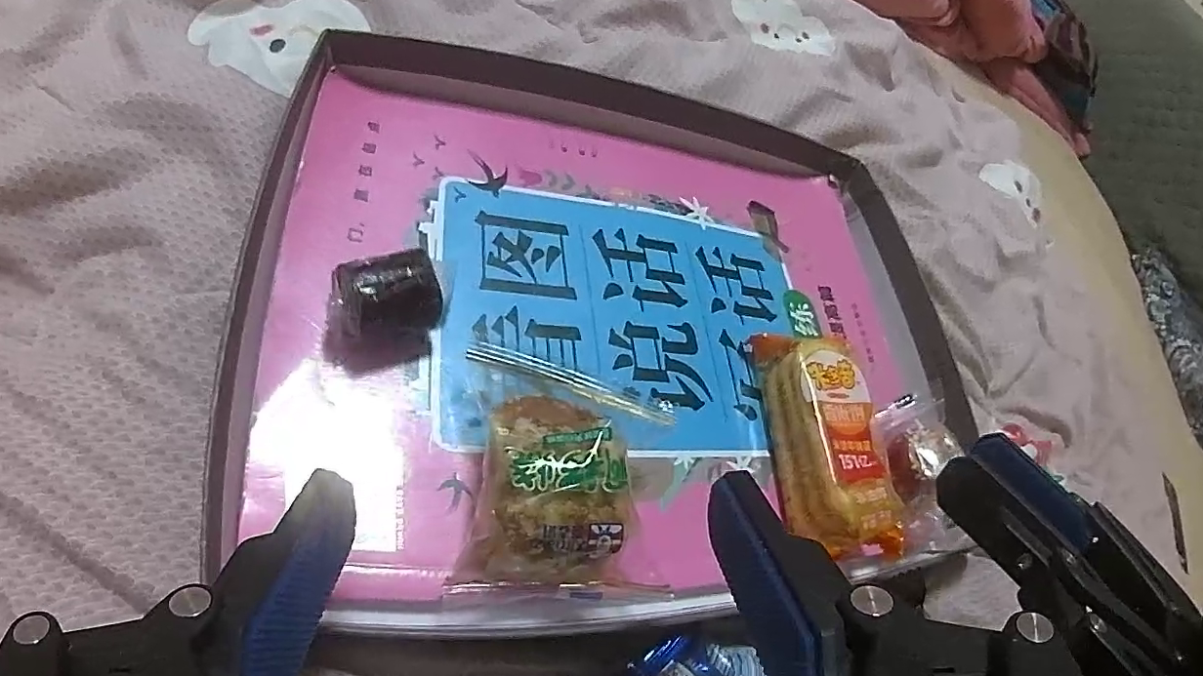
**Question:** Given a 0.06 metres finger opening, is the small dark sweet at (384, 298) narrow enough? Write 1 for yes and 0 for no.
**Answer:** 1

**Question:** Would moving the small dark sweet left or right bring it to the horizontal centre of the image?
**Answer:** Right

